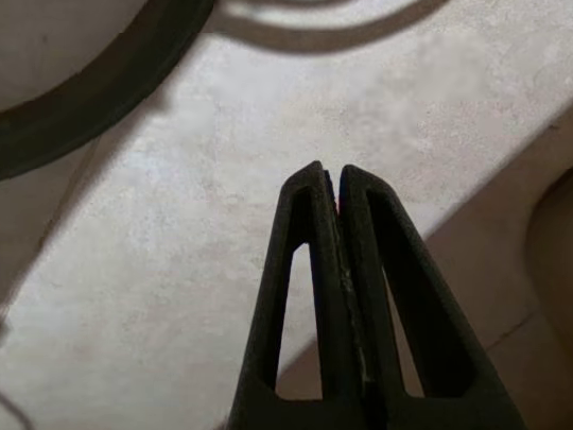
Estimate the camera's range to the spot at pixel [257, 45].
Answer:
From the lens, the spot at pixel [257, 45] is about 25.0 cm away.
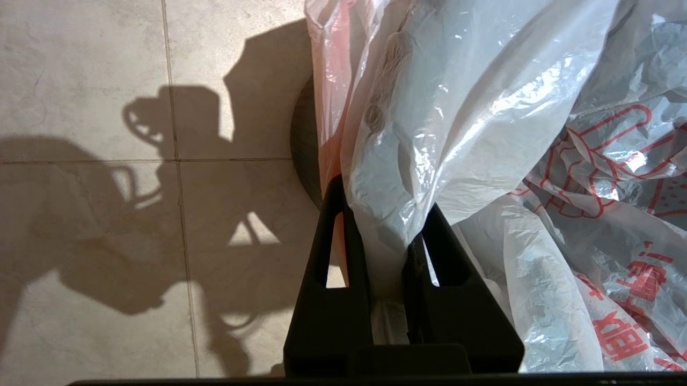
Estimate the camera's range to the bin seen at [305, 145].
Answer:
From the lens, the bin seen at [305, 145] is about 36.4 cm away.
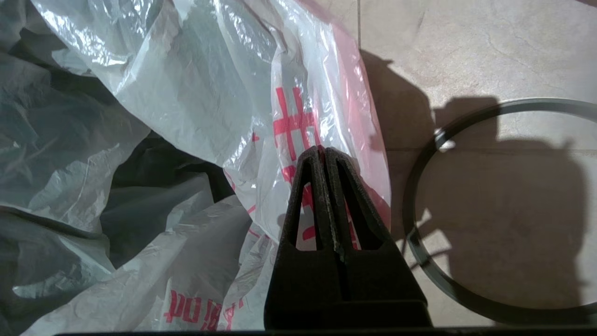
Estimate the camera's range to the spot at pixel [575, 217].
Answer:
From the lens, the spot at pixel [575, 217] is about 31.4 cm away.
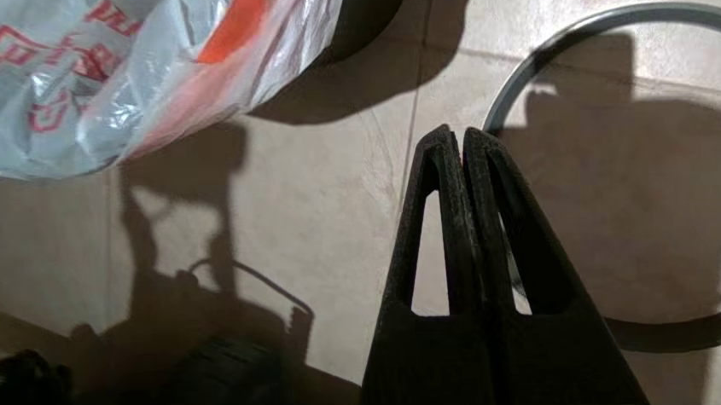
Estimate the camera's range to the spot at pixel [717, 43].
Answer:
From the lens, the spot at pixel [717, 43] is about 34.5 cm away.
